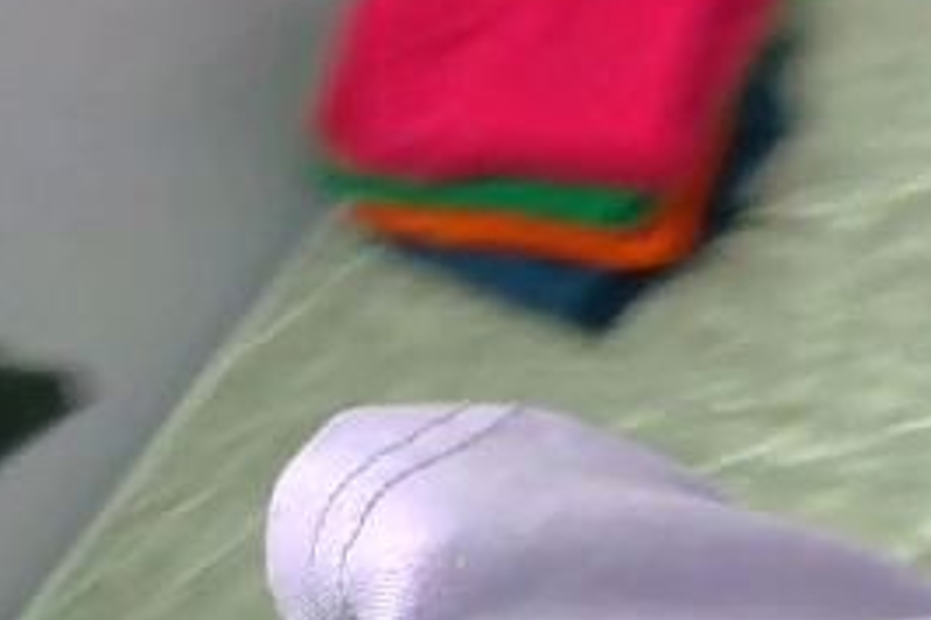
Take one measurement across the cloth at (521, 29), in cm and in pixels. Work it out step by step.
Actual size ≈ 23.2 cm
Edges: (341, 29), (764, 29)
Apparent size = 764 - 341 = 423 px
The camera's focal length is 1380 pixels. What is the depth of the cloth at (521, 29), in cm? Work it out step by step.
Depth = focal length · actual size / apparent size = 1380 · 23.2 / 423 = 75.7 cm
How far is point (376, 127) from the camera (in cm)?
76.3
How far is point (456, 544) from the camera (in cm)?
14.9
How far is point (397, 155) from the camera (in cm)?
75.9
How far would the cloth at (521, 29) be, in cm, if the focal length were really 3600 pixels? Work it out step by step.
Depth = focal length · actual size / apparent size = 3600 · 23.2 / 423 = 197.4 cm
